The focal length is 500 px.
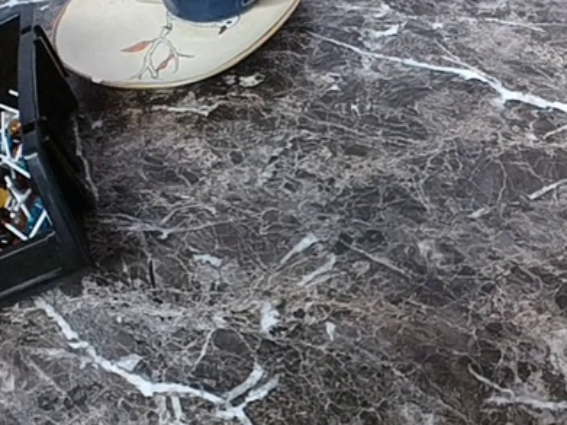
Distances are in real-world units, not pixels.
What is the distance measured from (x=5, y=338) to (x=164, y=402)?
10.7 cm

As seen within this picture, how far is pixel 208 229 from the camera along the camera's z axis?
0.888 feet

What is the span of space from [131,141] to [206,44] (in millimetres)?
88

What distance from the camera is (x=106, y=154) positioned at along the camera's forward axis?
30.8 centimetres

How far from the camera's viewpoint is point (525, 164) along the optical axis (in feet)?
0.88

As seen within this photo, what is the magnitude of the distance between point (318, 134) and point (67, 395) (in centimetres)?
20.5

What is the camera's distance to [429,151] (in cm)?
28.1

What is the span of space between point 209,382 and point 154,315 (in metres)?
0.05

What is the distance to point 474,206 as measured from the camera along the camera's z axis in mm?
259

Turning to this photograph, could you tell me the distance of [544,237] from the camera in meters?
0.24

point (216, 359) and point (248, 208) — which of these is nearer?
point (216, 359)

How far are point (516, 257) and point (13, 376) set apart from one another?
0.28 metres

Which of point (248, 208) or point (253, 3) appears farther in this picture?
point (253, 3)

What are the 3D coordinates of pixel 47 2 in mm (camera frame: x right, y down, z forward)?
(-234, -203, 420)

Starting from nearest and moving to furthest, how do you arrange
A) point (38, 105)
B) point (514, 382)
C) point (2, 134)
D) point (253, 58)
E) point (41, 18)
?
point (514, 382) → point (38, 105) → point (2, 134) → point (253, 58) → point (41, 18)

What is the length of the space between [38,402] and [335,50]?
0.29 metres

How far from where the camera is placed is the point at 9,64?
0.968 ft

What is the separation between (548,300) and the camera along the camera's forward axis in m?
0.23

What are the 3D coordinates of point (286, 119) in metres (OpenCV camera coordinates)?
(0.002, -0.057, 0.305)

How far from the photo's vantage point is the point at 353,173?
0.28m

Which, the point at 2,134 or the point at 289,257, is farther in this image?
the point at 2,134

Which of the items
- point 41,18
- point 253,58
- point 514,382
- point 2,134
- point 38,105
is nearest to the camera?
point 514,382

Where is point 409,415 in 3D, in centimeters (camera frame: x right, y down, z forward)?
(5.6, 9.3, 20.9)
